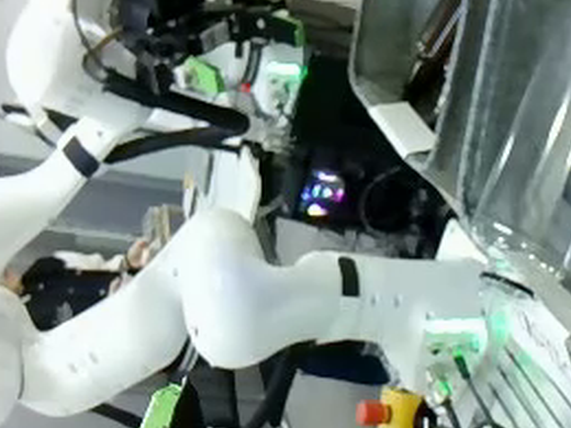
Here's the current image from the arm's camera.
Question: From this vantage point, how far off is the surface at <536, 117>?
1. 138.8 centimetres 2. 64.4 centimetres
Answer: 2

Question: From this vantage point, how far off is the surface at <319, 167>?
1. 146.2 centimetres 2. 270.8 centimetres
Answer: 2

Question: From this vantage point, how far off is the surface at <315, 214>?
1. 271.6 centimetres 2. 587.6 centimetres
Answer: 1

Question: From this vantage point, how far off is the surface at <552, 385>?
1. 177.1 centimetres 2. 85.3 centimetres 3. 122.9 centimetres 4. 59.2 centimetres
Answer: 2

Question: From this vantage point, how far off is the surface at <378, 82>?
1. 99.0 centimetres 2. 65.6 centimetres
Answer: 1

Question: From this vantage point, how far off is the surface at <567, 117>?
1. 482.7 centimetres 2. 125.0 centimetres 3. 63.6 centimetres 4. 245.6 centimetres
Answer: 3

